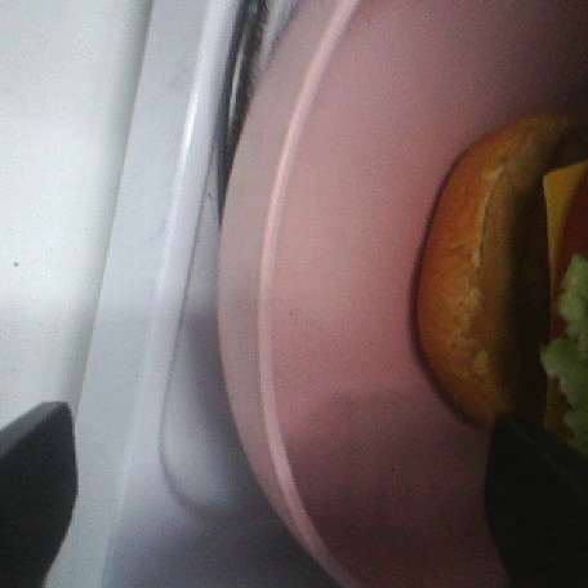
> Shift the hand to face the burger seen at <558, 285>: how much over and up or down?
Right 2.9 in and up 0.4 in
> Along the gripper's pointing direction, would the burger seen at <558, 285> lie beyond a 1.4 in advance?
Yes
